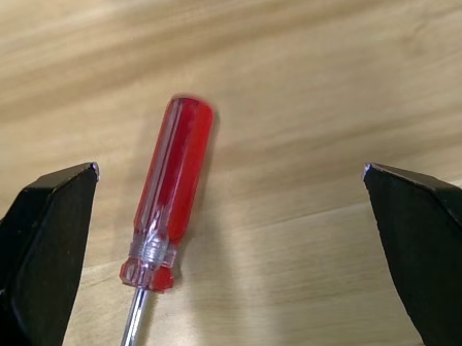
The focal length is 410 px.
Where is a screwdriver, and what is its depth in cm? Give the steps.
Location: (176, 161)
Edge pixels: (132, 239), (177, 250)
Span in the image = √((177 - 132)² + (250 - 239)²) = 46 px
True span ≈ 1.8 cm
Depth = focal length × true span / span in the image = 410 × 1.8 / 46 = 16.0 cm
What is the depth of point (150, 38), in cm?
20.3
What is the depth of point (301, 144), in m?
0.172
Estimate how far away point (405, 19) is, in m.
0.181
